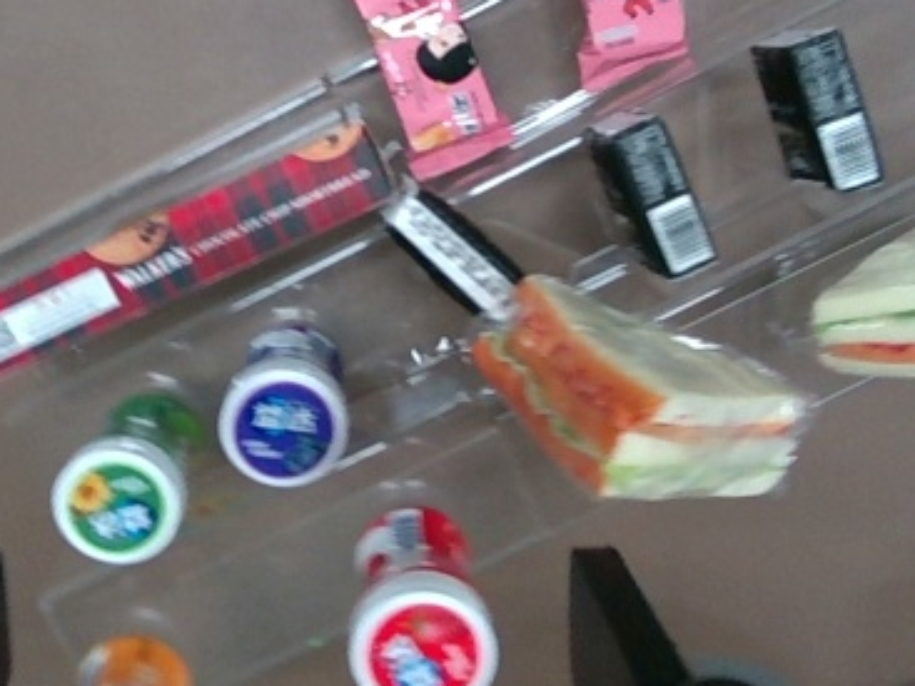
**In the gripper frame, what is the left/right and up/down move toward the pink snack packet located at column 455, row 125? (in meters) Number only. Positive means right and up.**
[0.059, 0.061]

**Give me the range from the camera to the sandwich located at column 649, row 412. (in meters) Number only.**
0.329

**How far does the pink snack packet located at column 455, row 125 lie from the point of view of this shot? (in meters) Number only.**
0.509

**Where's the sandwich located at column 649, row 412 relative to the claw, left or right?**
right

